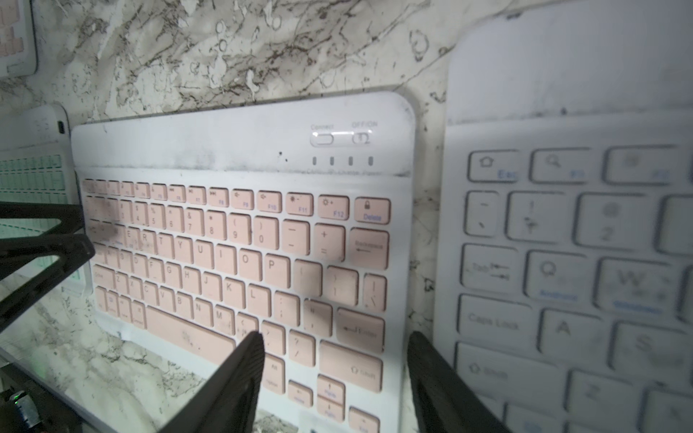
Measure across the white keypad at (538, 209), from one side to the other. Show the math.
Physical size ≈ 1.5 cm
Edge pixels: (537, 241), (539, 193)
Size in pixels = √((539 − 537)² + (241 − 193)²) = 48 px
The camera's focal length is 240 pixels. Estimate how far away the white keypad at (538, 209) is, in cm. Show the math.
Distance = focal length × physical size / size in pixels = 240 × 1.5 / 48 = 7.5 cm
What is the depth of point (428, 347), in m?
0.083
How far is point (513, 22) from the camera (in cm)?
7.5
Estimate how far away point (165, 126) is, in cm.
14.2
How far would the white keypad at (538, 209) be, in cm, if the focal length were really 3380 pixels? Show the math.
Distance = focal length × physical size / size in pixels = 3380 × 1.5 / 48 = 105.6 cm
